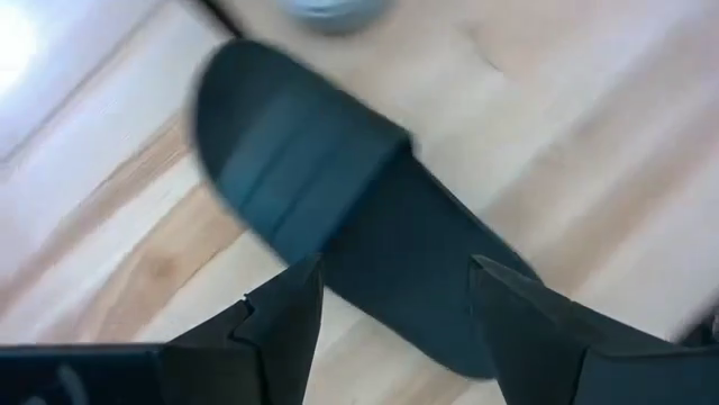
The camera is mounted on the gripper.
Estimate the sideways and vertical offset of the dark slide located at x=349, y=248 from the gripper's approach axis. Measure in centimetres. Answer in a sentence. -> It's 1.8 centimetres left and 3.9 centimetres down in the gripper's frame.
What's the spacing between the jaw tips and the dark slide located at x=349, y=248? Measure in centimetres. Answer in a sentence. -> That's about 10.2 centimetres.
